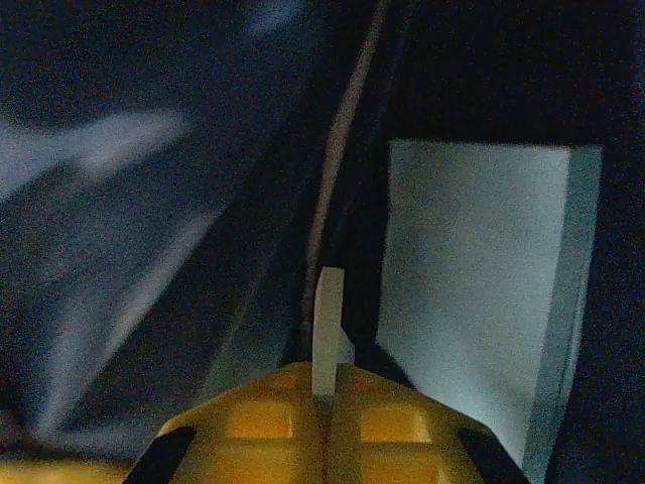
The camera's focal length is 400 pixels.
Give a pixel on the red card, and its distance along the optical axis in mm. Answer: I'd need a view that shows the red card, and this one doesn't.
So how far away from us is the point at (435,416) in this picture? Answer: about 67 millimeters
I want to know how far the point at (460,458) is from the point at (421,437). Answer: about 10 millimeters
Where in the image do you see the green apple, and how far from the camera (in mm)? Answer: I can't tell, because I don't see any green apple.
Tell me if the thin pale card is beyond 110 millimeters from the camera. (Y/N) Answer: N
